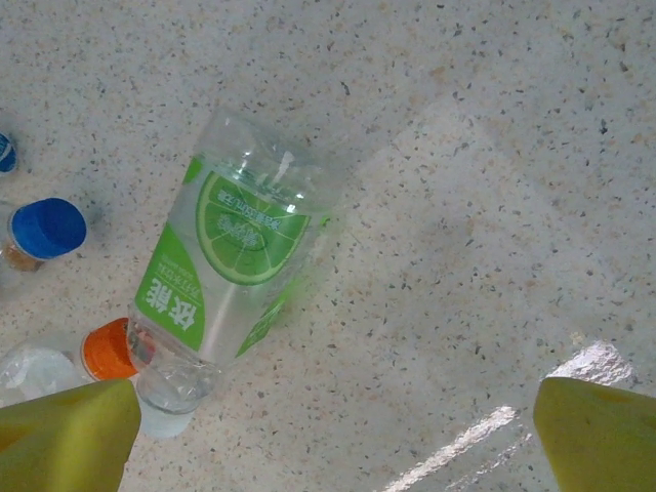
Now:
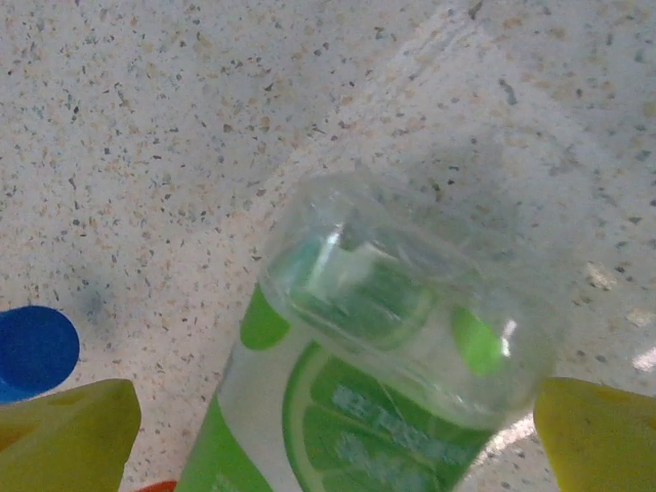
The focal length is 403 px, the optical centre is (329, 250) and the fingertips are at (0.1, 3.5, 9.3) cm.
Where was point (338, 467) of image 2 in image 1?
[219, 234]
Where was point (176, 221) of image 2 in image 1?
[158, 160]
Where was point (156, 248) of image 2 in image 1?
[143, 178]
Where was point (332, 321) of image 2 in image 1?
[220, 159]
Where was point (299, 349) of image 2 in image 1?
[206, 176]
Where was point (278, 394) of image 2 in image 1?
[195, 200]
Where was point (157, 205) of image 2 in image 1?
[147, 150]
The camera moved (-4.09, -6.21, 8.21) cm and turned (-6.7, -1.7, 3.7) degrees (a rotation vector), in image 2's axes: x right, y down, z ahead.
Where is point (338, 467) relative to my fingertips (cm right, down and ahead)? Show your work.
In image 1: (219, 234)
Lens distortion: small
Without the rotation = (219, 234) rotated by (6.7, 1.7, -3.7) degrees = (228, 194)
Parallax in y = 194 − 467 = -273 px
Pixels from centre = 194 − 250 = -56 px
Depth = (focal length × move down − pixels from centre × move ahead) ÷ parallax = (403 × (-6.21) − (-56) × 8.21) ÷ (-273) = (-2502.63 − (-459.76)) ÷ (-273) = -2042.87 ÷ (-273) = 7.5 cm
Right of the camera = (x − centre x) × depth ÷ focal length = (338 − 329) × 7.5 ÷ 403 = 0.2 cm
Down from the camera = (y − centre y) × depth ÷ focal length = (467 − 250) × 7.5 ÷ 403 = 4.0 cm
Offset = (right, down, depth) − fingertips = (0.2, 4.0, 7.5) − (0.1, 3.5, 9.3) = (0.1, 0.5, -1.8) cm
Is that point where the fingertips would close? yes
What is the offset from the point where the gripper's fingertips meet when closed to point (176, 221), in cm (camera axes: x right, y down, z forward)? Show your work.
In image 1: (158, 160)
Lens distortion: small
Without the rotation = (158, 160) rotated by (6.7, 1.7, -3.7) degrees = (160, 122)
Parallax in y = 122 − 221 = -99 px
Pixels from centre = 122 − 250 = -128 px
Depth = (focal length × move down − pixels from centre × move ahead) ÷ parallax = (403 × (-6.21) − (-128) × 8.21) ÷ (-99) = (-2502.63 − (-1050.88)) ÷ (-99) = -1451.75 ÷ (-99) = 14.7 cm
Right of the camera = (x − centre x) × depth ÷ focal length = (176 − 329) × 14.7 ÷ 403 = -5.6 cm
Down from the camera = (y − centre y) × depth ÷ focal length = (221 − 250) × 14.7 ÷ 403 = -1.1 cm
Offset = (right, down, depth) − fingertips = (-5.6, -1.1, 14.7) − (0.1, 3.5, 9.3) = (-5.7, -4.6, 5.4) cm
Is that point where the fingertips would close? no
